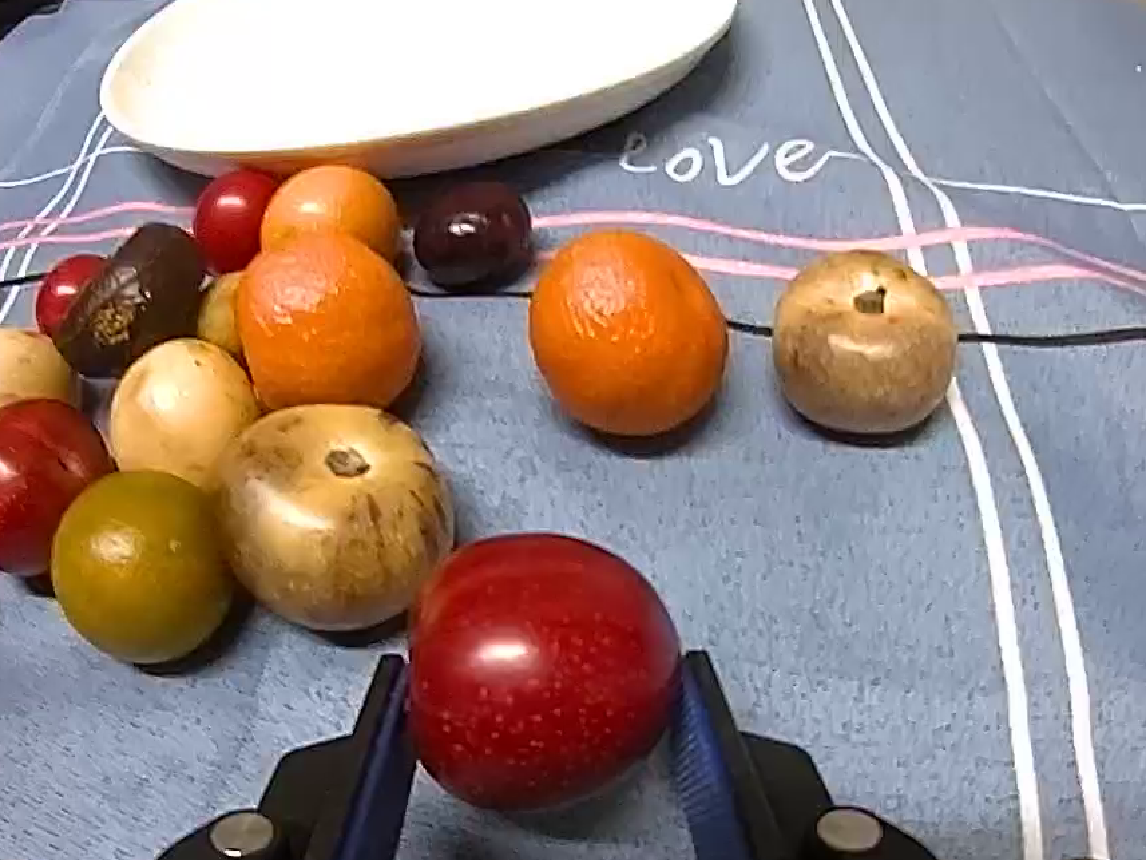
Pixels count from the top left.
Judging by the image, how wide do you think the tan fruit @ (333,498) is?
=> 0.042 metres
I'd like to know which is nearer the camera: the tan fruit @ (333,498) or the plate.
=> The tan fruit
